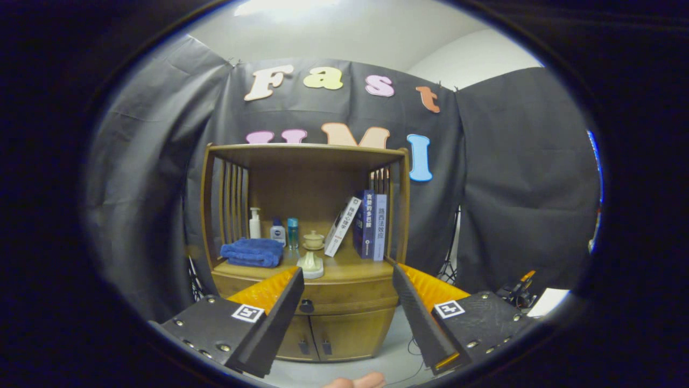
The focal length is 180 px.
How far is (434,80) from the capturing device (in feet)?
3.542

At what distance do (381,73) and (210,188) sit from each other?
52.46 inches

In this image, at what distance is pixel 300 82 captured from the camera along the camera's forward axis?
805 millimetres

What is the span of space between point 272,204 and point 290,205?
0.082 meters

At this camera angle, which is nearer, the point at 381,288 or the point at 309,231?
the point at 381,288

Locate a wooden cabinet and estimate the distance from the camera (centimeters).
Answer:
[345,329], 41.2 centimeters

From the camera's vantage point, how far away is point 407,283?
0.109m

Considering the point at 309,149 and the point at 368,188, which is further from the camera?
the point at 368,188

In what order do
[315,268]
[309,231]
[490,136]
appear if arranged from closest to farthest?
[315,268] → [309,231] → [490,136]

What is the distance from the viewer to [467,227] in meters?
0.981

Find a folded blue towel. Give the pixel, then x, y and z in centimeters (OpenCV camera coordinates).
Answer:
[253,253], at (-27.3, 17.0, 43.1)

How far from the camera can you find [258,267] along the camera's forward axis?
437mm

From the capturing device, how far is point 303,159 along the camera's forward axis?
1.754 feet

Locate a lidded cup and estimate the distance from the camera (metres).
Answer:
[314, 238], 0.638 metres

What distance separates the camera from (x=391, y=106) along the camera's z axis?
0.924m

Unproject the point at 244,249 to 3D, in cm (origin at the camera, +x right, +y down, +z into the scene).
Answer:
(-30.2, 16.1, 42.8)

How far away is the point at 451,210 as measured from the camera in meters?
1.012

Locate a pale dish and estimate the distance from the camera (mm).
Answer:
(310, 265), 419 mm

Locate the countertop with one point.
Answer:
(350, 270)

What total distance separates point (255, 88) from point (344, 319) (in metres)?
1.354

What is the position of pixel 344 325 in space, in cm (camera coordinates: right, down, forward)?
(-1.3, 43.5, 41.0)

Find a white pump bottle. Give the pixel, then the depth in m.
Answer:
(254,223), 0.621 m

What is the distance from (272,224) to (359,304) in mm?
519
